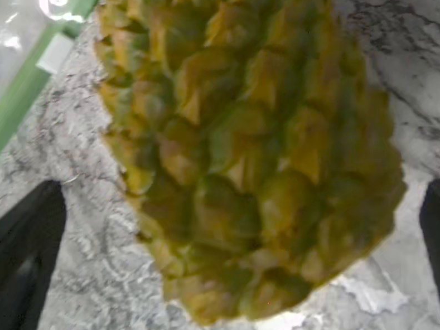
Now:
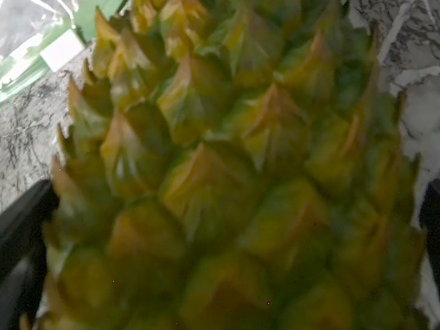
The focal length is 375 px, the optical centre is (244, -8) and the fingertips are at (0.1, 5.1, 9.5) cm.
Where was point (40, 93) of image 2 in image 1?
[54, 99]
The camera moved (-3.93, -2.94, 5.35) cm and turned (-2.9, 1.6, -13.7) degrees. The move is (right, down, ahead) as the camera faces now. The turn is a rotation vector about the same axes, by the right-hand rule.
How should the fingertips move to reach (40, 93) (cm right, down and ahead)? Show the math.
Same point in image 1: (54, 99)
Lens distortion: small
Without the rotation = (54, 99) rotated by (2.9, -1.6, 13.7) degrees = (25, 31)
Shift in y = 31 - 93 = -62 px
Pixels from centre = 31 - (-8) = 39 px
Depth = (focal length · move down - pixels from centre · move ahead) / shift = (375 · (-2.94) - 39 · 5.35) / (-62) = (-1102.5 - 208.65) / (-62) = -1311.15 / (-62) = 21.1 cm
Right of the camera ≈ -11.5 cm
Down from the camera ≈ 5.3 cm
Offset = (right, down, depth) - fingertips = (-11.5, 5.3, 21.1) - (0.1, 5.1, 9.5) = (-11.6, 0.2, 11.6) cm
Is that point where the fingertips would close? no
